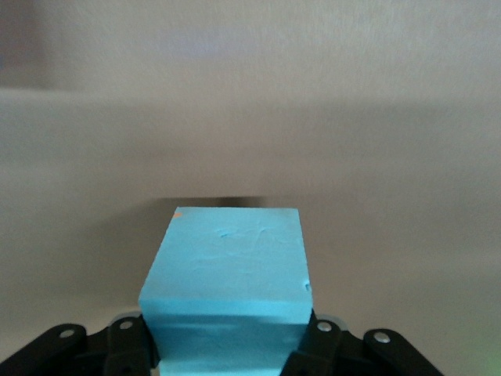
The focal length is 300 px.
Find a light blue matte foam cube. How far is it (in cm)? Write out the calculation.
Location: (227, 301)
Edge pixels: (141, 291), (310, 291)
Size in the image = 310 - 141 = 169 px
Physical size ~ 6.1 cm
Distance = focal length * physical size / size in the image = 300 * 6.1 / 169 = 10.8 cm
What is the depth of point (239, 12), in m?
0.15
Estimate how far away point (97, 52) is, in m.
0.15
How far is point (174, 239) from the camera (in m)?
0.13
